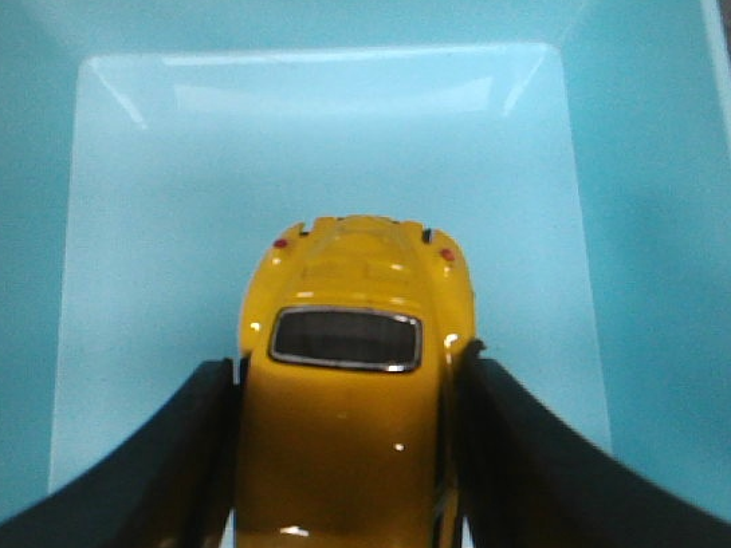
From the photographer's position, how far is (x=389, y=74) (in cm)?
29.9

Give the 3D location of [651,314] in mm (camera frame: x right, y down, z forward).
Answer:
(99, 14, 234)

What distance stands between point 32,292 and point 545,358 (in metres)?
0.203

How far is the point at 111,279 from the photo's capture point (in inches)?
10.84

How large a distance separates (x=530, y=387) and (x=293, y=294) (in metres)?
0.179

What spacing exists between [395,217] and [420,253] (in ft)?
0.512

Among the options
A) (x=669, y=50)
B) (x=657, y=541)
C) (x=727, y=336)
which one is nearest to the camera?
(x=657, y=541)

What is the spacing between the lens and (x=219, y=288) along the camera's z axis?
27.6cm

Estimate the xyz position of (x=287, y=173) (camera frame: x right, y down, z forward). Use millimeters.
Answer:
(-34, -44, 288)

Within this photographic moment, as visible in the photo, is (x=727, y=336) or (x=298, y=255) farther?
(x=727, y=336)

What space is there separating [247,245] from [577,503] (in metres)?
0.223

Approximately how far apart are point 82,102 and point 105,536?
266 millimetres

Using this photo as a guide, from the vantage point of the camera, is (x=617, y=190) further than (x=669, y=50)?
Yes

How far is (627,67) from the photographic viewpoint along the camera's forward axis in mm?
244

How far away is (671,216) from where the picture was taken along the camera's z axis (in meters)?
0.219

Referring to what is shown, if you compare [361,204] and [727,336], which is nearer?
[727,336]

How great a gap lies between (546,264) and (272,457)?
0.199 meters

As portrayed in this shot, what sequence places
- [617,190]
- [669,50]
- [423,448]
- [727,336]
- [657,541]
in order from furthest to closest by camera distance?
[617,190] > [669,50] > [727,336] > [423,448] > [657,541]

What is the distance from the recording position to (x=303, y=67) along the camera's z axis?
11.73 inches

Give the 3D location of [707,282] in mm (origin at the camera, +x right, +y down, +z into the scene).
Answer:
(102, 2, 201)

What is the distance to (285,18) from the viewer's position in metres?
0.273

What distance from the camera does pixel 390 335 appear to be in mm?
114

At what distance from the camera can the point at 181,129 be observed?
290 mm
